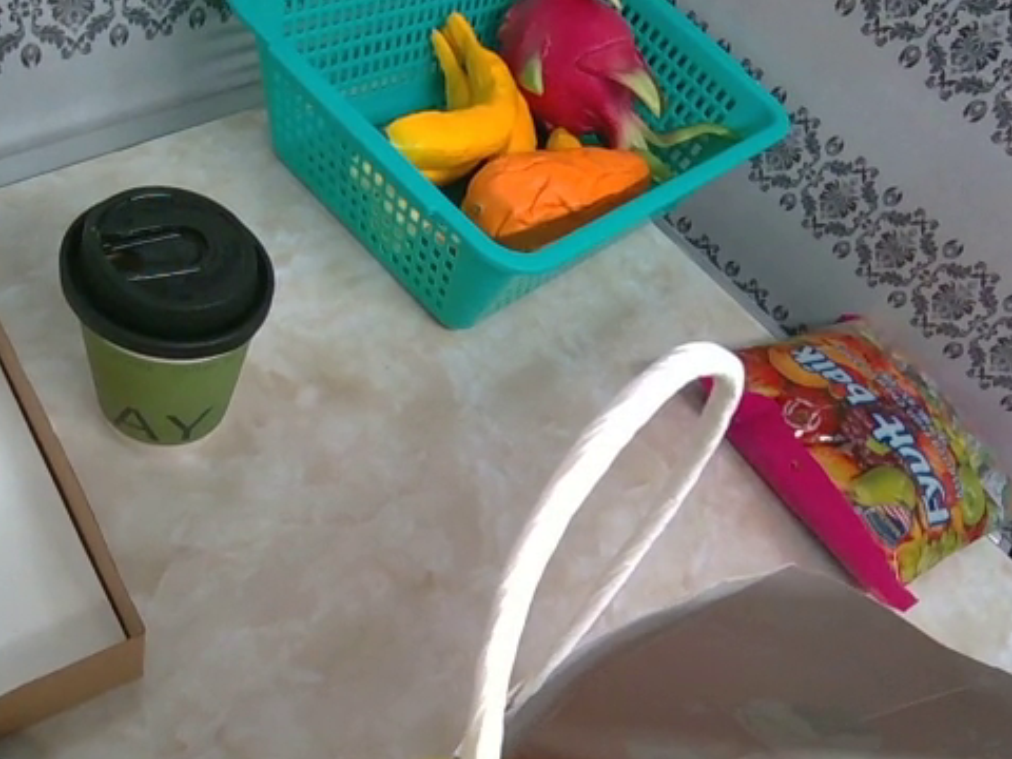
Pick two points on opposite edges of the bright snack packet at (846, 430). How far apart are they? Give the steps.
Real span ~ 18.6 cm
Opposite edges: (768, 343), (953, 549)
Span in the image = sqrt((953 - 768)**2 + (549 - 343)**2) = 277 px
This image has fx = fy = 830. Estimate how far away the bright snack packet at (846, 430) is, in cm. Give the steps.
Depth = focal length * real span / span in the image = 830 * 18.6 / 277 = 55.7 cm
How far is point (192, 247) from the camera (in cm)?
35.6
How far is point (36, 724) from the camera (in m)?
0.356
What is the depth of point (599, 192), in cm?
53.4
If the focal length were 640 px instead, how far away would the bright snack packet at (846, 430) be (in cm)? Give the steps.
Depth = focal length * real span / span in the image = 640 * 18.6 / 277 = 43.0 cm
